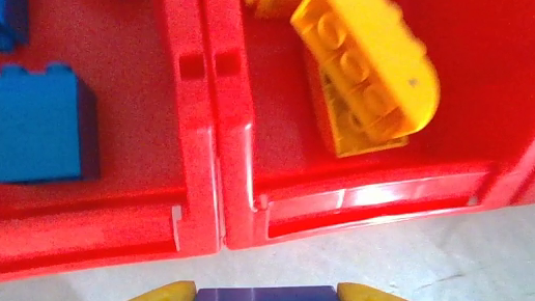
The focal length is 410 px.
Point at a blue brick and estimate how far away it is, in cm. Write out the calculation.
Location: (39, 115)
Opposite edges: (37, 73), (42, 182)
Span in the image = √((42 - 37)² + (182 - 73)²) = 109 px
Real span ≈ 3.9 cm
Depth = focal length · real span / span in the image = 410 · 3.9 / 109 = 14.7 cm
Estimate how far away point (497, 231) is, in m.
0.205
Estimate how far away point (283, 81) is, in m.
0.190
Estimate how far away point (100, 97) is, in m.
0.180
